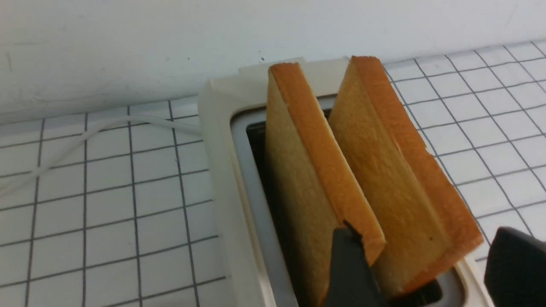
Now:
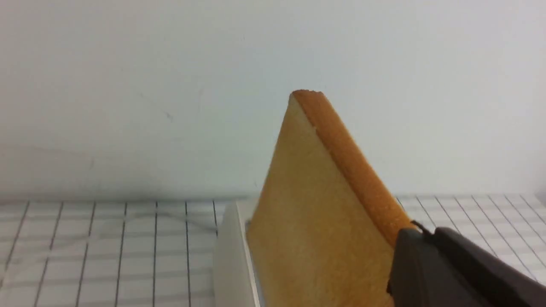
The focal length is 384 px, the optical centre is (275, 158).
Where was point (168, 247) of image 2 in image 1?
[151, 169]
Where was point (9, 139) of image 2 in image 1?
out of view
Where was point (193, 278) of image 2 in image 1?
[190, 205]
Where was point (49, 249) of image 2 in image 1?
out of view
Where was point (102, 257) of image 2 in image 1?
[59, 192]
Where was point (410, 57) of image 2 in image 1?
out of view
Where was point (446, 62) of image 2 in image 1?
out of view
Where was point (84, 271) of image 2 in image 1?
[35, 215]
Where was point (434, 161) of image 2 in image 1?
out of view
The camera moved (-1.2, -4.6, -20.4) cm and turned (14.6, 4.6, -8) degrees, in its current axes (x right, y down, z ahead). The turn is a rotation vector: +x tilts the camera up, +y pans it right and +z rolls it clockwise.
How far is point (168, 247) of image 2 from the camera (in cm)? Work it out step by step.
Same point in image 1: (151, 169)
Lens distortion: small
Corrected for the turn = (151, 169) rotated by (-14.6, -4.6, 8) degrees = (103, 250)
Parallax in x = 103 - 168 = -65 px
Pixels from centre = 103 - 275 = -172 px
Depth = (focal length × move right - pixels from centre × move ahead) / parallax = (384 × (-1.2) - (-172) × (-20.4)) / (-65) = (-460.8 - 3508.8) / (-65) = -3969.6 / (-65) = 61.1 cm
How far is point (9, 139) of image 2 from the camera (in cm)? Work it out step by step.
Same point in image 1: out of view, so can't triangulate
Depth by eye ≈ 55.2 cm
